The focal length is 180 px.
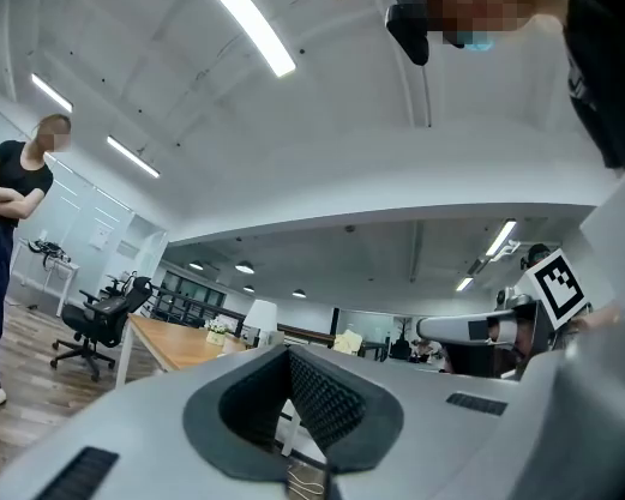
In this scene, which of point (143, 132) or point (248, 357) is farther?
point (143, 132)

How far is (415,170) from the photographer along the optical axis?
1672mm

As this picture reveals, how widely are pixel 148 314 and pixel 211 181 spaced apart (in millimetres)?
3382

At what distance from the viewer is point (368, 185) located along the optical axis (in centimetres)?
183.7

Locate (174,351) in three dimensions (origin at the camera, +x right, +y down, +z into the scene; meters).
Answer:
(-0.568, 0.431, 0.565)

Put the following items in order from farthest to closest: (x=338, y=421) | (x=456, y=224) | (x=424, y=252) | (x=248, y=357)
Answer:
(x=424, y=252), (x=456, y=224), (x=248, y=357), (x=338, y=421)

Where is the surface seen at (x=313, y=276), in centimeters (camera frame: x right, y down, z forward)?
(4.7, 89.3, 607.6)

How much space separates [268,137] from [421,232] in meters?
3.511

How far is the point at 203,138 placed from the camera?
2706 millimetres

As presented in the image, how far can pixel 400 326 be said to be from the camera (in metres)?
5.127

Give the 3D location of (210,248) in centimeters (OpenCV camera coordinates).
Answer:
(-362.0, -6.1, 583.6)

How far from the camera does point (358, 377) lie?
6.1 cm

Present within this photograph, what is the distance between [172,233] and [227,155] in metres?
2.360

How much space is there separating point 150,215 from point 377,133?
4.676 m

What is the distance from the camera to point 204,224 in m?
3.126

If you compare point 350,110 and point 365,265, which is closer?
point 350,110

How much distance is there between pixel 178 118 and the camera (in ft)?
7.459

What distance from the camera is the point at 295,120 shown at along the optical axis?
2.377m

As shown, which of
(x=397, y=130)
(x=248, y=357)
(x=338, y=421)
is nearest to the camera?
(x=338, y=421)

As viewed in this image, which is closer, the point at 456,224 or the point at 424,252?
the point at 456,224

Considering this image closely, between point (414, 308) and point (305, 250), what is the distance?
151.26 inches

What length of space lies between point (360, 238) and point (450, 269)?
9.755 feet

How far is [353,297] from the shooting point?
19.067ft
